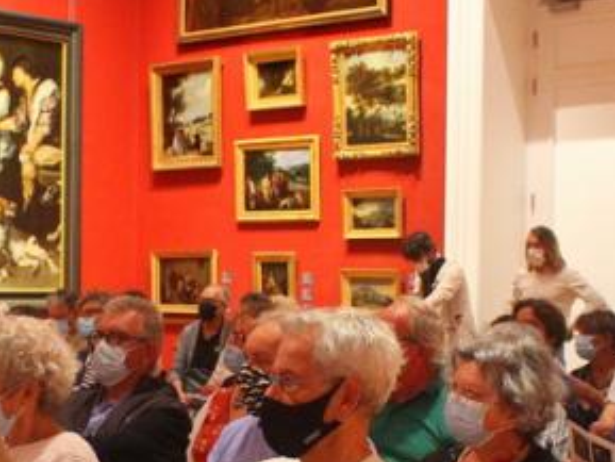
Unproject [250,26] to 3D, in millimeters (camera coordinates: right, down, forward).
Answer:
(-598, -2070, 14369)

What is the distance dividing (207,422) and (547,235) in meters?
6.19

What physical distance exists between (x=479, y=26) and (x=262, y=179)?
278 centimetres

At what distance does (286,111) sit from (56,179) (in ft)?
8.21

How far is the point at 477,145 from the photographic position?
12.8 meters

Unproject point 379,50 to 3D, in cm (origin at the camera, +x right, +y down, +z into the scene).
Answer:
(67, -169, 1342)

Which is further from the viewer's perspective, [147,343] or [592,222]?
[592,222]

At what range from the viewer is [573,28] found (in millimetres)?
13245

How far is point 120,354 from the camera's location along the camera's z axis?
18.7 feet

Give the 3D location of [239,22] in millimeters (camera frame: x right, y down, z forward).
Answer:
(-714, -2136, 14513)

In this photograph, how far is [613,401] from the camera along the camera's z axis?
24.6ft

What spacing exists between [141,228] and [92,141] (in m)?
1.13

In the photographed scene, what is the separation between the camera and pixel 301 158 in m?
14.0

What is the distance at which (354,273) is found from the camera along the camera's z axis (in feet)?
44.2

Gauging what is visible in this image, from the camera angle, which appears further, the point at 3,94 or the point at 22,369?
the point at 3,94

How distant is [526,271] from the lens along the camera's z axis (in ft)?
40.0

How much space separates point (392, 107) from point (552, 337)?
5949 millimetres

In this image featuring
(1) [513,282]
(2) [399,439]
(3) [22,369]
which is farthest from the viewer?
(1) [513,282]

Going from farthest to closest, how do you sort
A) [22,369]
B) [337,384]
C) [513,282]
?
[513,282]
[22,369]
[337,384]

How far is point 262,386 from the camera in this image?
5.20 m

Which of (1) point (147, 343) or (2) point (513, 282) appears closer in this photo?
(1) point (147, 343)

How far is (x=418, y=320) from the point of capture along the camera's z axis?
18.4ft

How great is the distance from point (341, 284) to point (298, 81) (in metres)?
2.07
